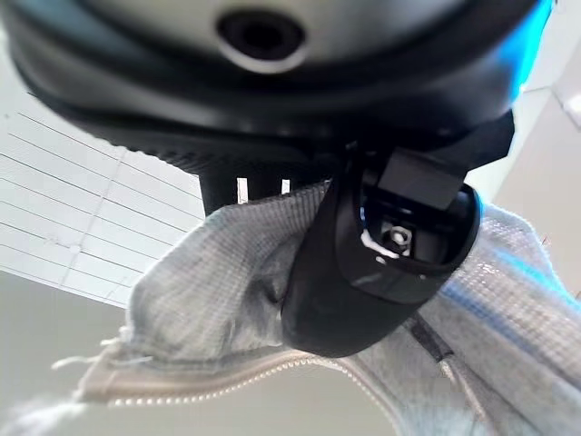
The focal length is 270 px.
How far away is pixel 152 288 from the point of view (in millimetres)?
95

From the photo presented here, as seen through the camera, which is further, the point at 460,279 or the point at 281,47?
the point at 460,279

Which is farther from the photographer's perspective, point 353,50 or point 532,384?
point 532,384

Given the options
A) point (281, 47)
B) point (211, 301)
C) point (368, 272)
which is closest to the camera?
point (281, 47)

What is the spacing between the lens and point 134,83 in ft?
0.167

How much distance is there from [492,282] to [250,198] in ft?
0.257

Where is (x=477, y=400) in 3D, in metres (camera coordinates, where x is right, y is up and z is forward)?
(0.063, -0.062, 0.100)

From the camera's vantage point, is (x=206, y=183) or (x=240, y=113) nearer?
(x=240, y=113)

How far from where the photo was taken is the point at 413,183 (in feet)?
0.227

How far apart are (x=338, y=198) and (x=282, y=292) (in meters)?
0.046

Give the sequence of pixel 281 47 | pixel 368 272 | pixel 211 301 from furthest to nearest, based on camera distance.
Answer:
pixel 211 301
pixel 368 272
pixel 281 47

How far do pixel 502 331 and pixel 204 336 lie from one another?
9.7 centimetres

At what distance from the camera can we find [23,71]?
56 mm

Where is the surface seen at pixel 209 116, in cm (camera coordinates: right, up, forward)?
(-2.1, 2.5, 6.3)

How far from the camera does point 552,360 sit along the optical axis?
8.4 cm

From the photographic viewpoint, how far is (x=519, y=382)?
92mm

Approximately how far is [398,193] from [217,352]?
8.8 cm

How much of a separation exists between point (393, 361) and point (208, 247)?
0.277 ft

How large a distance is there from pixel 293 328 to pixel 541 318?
0.076 metres

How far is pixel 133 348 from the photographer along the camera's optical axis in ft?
0.324

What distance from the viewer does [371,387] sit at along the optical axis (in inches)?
4.56

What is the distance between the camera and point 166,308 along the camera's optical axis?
0.098m

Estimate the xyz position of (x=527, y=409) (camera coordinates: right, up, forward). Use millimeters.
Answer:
(78, -62, 94)
